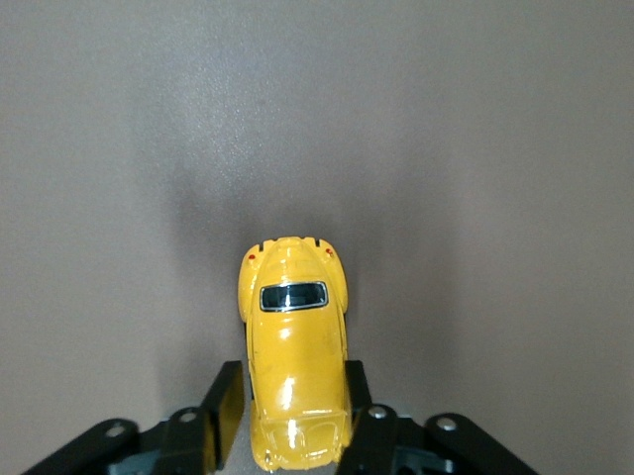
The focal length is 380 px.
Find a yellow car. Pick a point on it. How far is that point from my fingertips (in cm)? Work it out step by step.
Where the fingertips would meet: at (294, 378), depth ≈ 16.4 cm
Yellow car: at (291, 282), depth ≈ 15.6 cm
Ahead = object depth − fingertip depth = 15.6 − 16.4 = -0.8 cm
Right of the fingertips ≈ 0.0 cm
Down from the fingertips ≈ -4.2 cm
Total distance = √(ahead² + right² + down²) = √((-0.8)² + 0.0² + (-4.2)²) = 4.3 cm
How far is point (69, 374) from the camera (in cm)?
17.5
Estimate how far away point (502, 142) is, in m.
0.18
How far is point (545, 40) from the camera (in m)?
0.18
